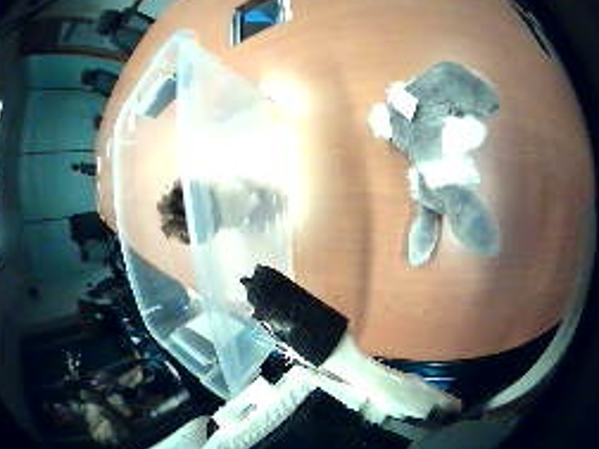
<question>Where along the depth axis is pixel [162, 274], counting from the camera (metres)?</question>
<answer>0.305 m.</answer>
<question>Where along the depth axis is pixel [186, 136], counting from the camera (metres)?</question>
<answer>0.103 m.</answer>
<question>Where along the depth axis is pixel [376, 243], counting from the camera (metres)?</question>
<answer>0.236 m.</answer>
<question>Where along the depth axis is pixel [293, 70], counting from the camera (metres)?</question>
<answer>0.228 m.</answer>
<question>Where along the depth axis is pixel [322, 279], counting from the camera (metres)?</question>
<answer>0.278 m.</answer>
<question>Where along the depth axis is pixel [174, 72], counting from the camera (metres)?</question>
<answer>0.148 m.</answer>
